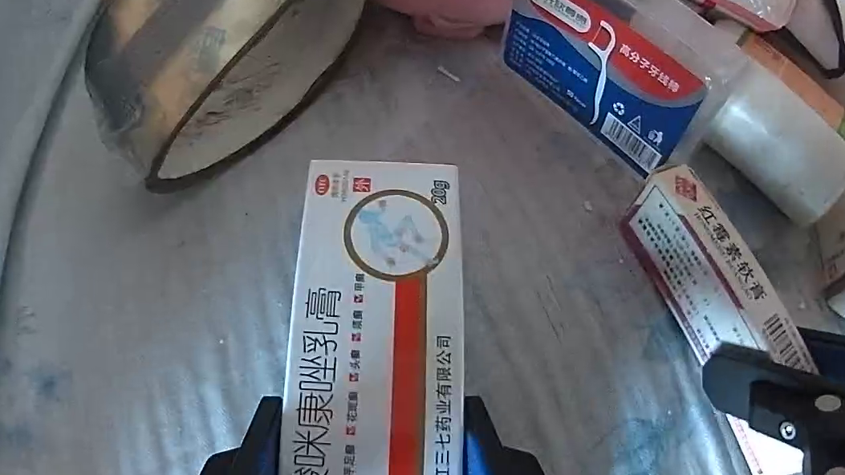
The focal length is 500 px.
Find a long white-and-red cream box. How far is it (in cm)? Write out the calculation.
Pixel: (373, 375)
Endpoints: (280, 427), (461, 435)
Size in the image = √((461 − 280)² + (435 − 427)²) = 181 px
True size ≈ 4.0 cm
Depth = focal length × true size ÷ size in the image = 500 × 4.0 ÷ 181 = 11.0 cm
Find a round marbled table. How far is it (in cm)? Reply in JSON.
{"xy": [77, 311], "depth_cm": 18.4}
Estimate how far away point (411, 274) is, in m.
0.118
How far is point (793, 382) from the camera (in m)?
0.098
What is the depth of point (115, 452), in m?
0.159
